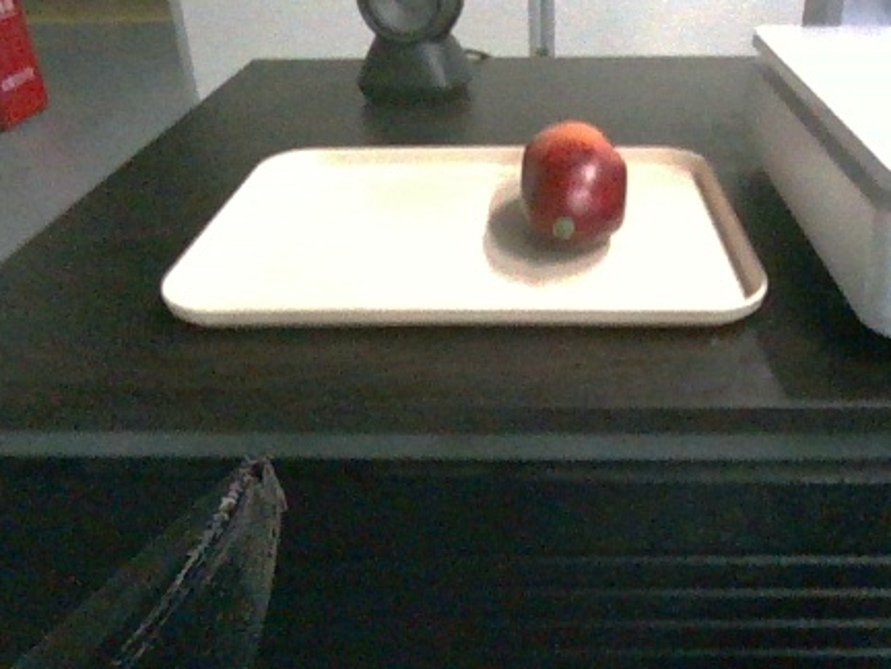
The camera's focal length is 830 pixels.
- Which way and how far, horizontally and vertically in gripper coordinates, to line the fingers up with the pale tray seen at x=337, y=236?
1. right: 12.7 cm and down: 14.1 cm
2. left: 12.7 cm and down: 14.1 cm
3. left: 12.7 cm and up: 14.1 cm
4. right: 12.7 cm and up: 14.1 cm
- 2
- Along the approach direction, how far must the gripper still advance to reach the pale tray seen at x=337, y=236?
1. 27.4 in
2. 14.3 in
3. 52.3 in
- 2
